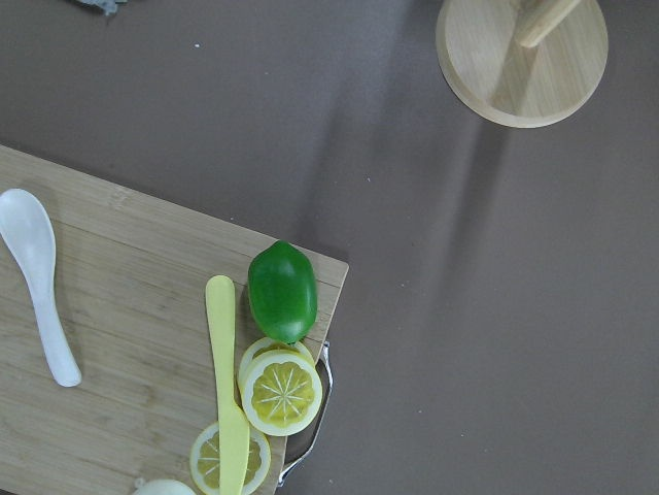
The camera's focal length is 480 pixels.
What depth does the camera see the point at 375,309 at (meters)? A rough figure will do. Somewhere near 0.39 m.
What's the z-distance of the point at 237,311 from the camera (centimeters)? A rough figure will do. Roughly 36 cm.
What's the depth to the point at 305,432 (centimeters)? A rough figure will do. The point at 305,432 sits about 38 cm away.
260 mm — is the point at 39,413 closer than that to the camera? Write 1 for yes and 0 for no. 0
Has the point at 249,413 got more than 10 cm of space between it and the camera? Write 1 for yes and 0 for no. 1
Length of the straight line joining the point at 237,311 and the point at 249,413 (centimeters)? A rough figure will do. Somewhere around 7 cm.
